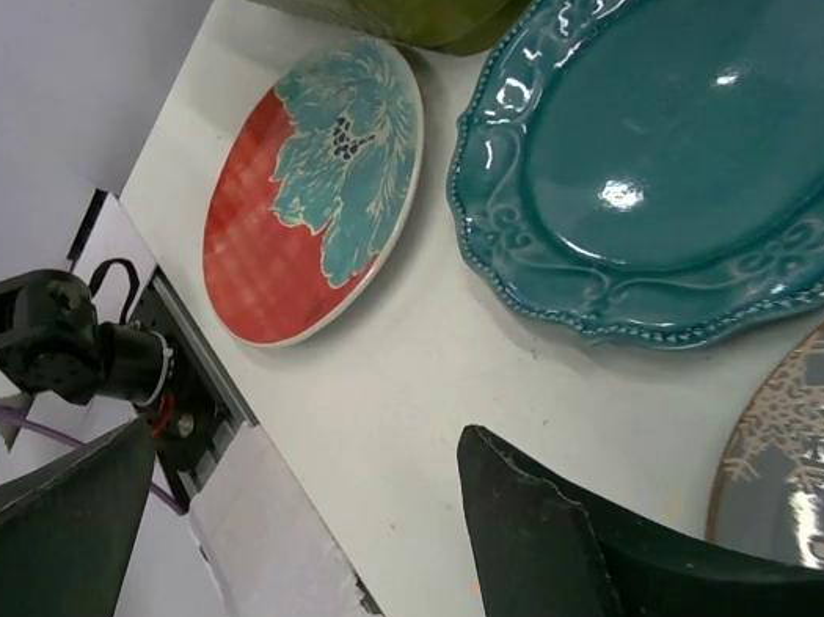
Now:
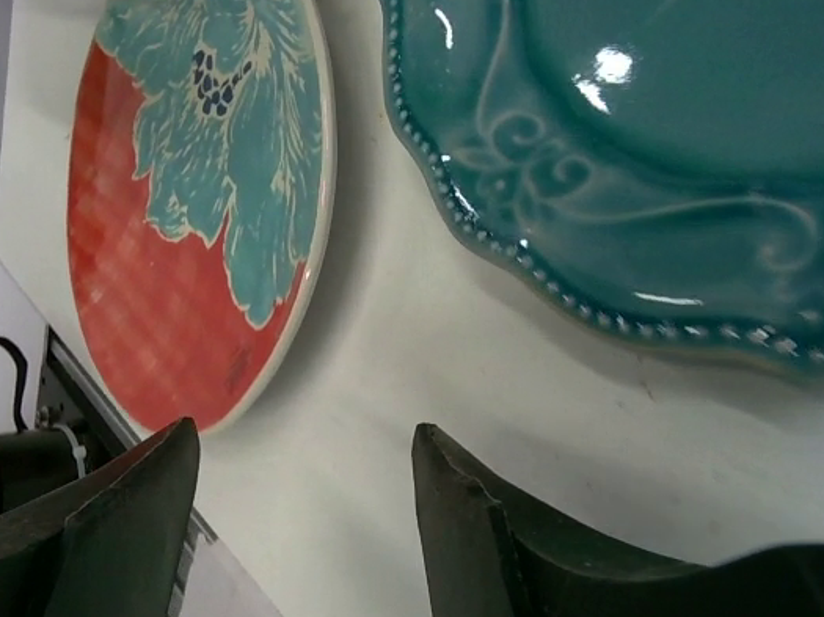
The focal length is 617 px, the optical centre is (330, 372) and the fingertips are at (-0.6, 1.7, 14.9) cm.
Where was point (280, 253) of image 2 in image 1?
[362, 247]
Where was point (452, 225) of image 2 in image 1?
[462, 251]
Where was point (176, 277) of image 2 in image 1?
[283, 248]
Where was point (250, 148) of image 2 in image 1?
[359, 184]
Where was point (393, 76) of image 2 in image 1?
[453, 171]
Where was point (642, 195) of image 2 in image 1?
[553, 258]
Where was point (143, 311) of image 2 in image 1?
[251, 265]
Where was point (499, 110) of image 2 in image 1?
[500, 203]
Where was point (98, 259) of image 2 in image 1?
[227, 225]
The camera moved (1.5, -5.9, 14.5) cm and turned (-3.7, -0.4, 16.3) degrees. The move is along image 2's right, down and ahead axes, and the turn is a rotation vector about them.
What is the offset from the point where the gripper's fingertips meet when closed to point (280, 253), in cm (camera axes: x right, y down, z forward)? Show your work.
In image 1: (362, 247)
Lens distortion: small
With the camera's turn undone = (362, 247) rotated by (3.7, 0.4, -16.3) degrees = (324, 201)
Disparity in y = 201 - 253 = -52 px
Pixels from centre = 201 - 372 = -171 px
Depth = (focal length * move down - pixels from centre * move ahead) / disparity = (617 * (-5.9) - (-171) * 14.5) / (-52) = (-3640.3 - (-2479.5)) / (-52) = -1160.8 / (-52) = 22.3 cm
Right of the camera = (x - centre x) * depth / focal length = (280 - 330) * 22.3 / 617 = -1.8 cm
Down from the camera = (y - centre y) * depth / focal length = (253 - 372) * 22.3 / 617 = -4.3 cm
Offset = (right, down, depth) - fingertips = (-1.8, -4.3, 22.3) - (-0.6, 1.7, 14.9) = (-1.2, -6.0, 7.4) cm
Between the fingers? no
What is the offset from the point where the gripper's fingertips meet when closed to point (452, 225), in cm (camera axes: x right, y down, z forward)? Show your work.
In image 1: (462, 251)
Lens distortion: small
With the camera's turn undone = (462, 251) rotated by (3.7, 0.4, -16.3) degrees = (423, 176)
Disparity in y = 176 - 225 = -49 px
Pixels from centre = 176 - 372 = -196 px
Depth = (focal length * move down - pixels from centre * move ahead) / disparity = (617 * (-5.9) - (-196) * 14.5) / (-49) = (-3640.3 - (-2842)) / (-49) = -798.3 / (-49) = 16.3 cm
Right of the camera = (x - centre x) * depth / focal length = (452 - 330) * 16.3 / 617 = 3.2 cm
Down from the camera = (y - centre y) * depth / focal length = (225 - 372) * 16.3 / 617 = -3.9 cm
Offset = (right, down, depth) - fingertips = (3.2, -3.9, 16.3) - (-0.6, 1.7, 14.9) = (3.8, -5.6, 1.4) cm
Between the fingers? no
